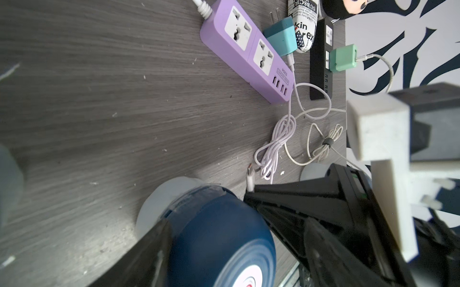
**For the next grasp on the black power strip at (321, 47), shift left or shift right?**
right

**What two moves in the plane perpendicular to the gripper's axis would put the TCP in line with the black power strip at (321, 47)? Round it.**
18 cm right, 10 cm up

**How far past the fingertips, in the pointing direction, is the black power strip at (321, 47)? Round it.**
32 cm

